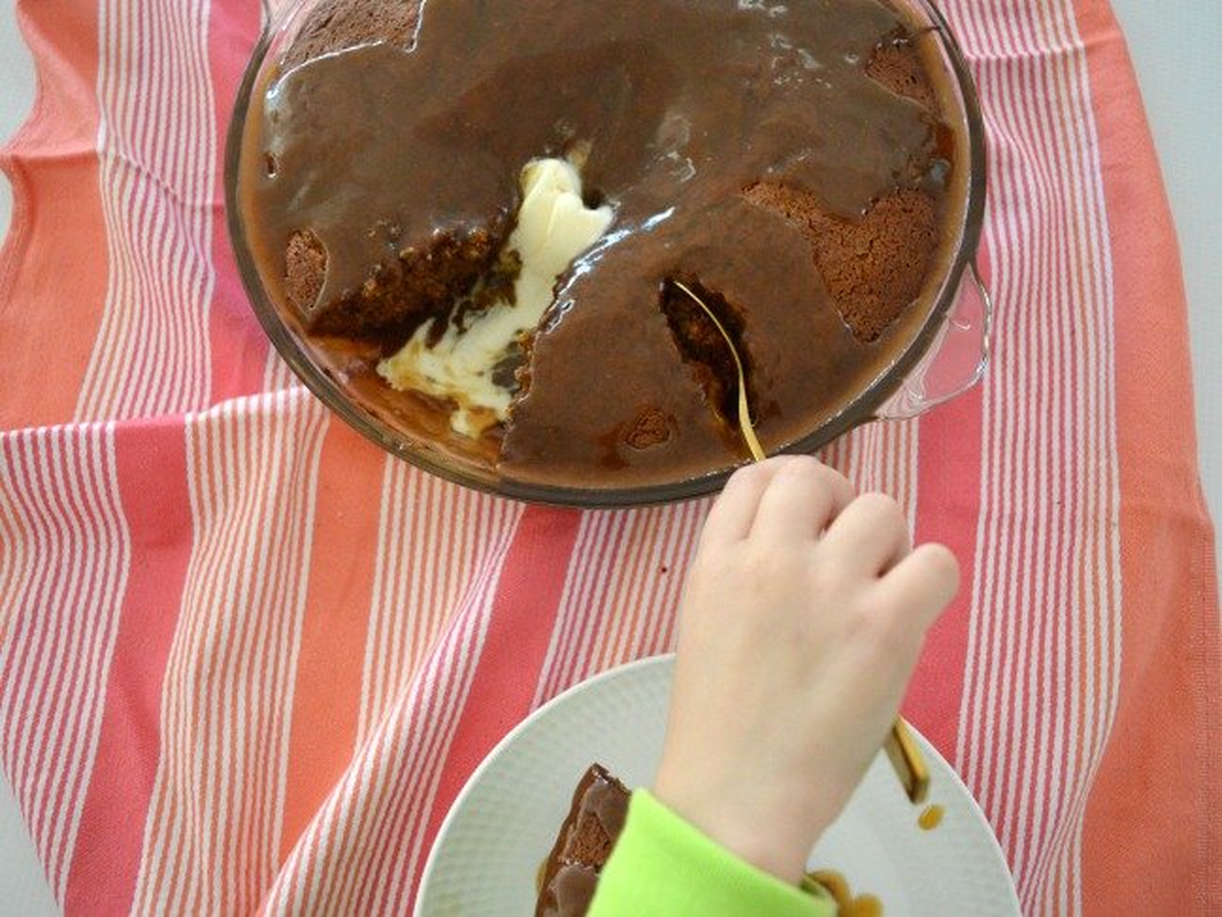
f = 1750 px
Of the gold spoon and the melting cream, the one in front from the camera's view is the gold spoon.
Measured end to end, the gold spoon is approximately 16.5 centimeters.
